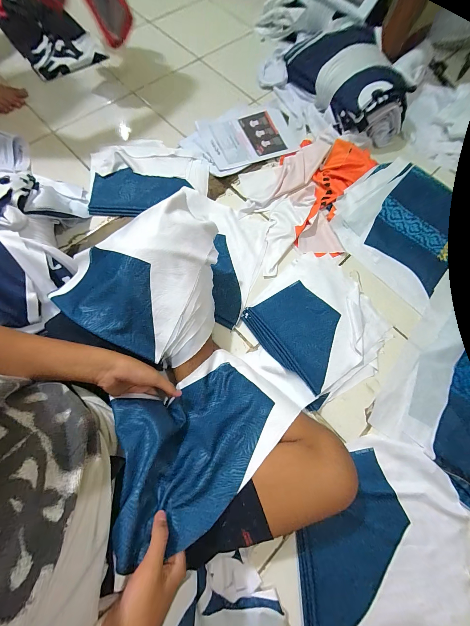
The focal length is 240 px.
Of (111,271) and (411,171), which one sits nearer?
(111,271)

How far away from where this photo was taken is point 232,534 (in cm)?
35.4

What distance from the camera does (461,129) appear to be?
816 millimetres

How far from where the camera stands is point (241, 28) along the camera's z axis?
1003 mm

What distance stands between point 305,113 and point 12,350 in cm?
109.3

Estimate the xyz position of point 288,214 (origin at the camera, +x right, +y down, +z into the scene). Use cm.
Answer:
(15.5, -28.4, 70.3)

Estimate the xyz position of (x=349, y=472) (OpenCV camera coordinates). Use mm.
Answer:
(179, 249, 381)

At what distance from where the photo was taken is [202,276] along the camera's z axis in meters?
0.473

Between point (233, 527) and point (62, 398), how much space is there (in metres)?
0.301

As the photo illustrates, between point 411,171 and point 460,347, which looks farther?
point 411,171

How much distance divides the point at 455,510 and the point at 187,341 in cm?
64.0

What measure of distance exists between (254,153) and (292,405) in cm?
77.7

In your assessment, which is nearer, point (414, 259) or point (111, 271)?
point (111, 271)

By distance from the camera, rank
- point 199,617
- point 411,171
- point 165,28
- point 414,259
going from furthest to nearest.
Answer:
point 165,28
point 411,171
point 414,259
point 199,617

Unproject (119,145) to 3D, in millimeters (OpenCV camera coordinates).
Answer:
(-356, -518, 754)

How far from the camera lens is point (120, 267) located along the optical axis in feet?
1.379

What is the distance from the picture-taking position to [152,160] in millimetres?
745

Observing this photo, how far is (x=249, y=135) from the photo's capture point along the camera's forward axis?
837mm

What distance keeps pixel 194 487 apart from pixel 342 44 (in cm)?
140.4

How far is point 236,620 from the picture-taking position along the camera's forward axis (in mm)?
421

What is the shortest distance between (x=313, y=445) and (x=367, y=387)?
258 mm

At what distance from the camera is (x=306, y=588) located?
45.6cm

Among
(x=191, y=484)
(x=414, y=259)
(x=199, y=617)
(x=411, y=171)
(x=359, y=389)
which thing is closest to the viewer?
(x=191, y=484)
